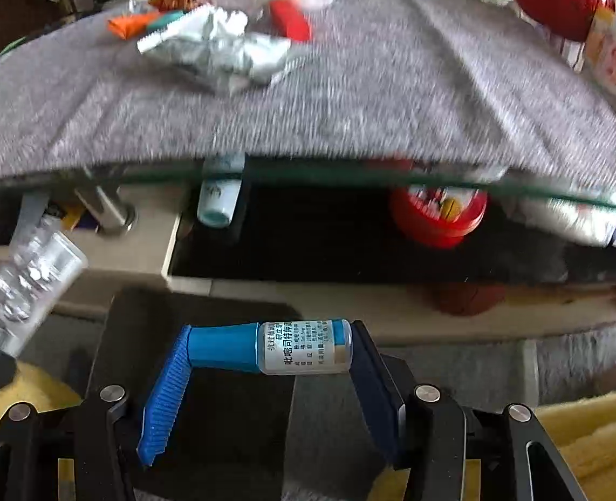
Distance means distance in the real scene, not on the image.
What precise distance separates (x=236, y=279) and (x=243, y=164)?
0.589ft

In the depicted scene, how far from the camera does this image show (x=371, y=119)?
183 mm

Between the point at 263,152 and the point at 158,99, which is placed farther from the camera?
the point at 158,99

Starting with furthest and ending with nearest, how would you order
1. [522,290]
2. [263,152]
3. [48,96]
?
[522,290] → [48,96] → [263,152]

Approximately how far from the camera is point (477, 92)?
201mm

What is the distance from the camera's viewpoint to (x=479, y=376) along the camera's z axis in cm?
46.9

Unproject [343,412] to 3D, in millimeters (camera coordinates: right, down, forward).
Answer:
(58, 237, 448)

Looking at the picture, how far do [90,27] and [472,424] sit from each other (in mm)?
594

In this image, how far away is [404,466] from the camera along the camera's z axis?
66 millimetres

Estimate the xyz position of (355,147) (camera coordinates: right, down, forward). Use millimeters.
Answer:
(26, -54, 170)

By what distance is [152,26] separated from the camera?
0.823 feet

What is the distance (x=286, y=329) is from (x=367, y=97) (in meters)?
0.156

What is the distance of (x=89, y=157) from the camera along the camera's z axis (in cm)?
17.4

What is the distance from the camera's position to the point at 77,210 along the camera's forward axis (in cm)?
34.8

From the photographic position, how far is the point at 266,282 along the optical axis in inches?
12.91

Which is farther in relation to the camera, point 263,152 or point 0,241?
point 0,241

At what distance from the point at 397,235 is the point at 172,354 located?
0.297m

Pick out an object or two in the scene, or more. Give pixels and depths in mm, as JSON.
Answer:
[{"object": "red tin", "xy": [440, 212], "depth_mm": 310}, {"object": "blue cap", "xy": [224, 347], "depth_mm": 107}, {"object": "grey table", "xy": [349, 109], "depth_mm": 187}, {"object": "white bottle", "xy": [219, 196], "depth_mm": 331}, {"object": "dark bin", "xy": [225, 412], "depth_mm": 247}, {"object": "red pack", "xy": [289, 18], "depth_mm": 232}]
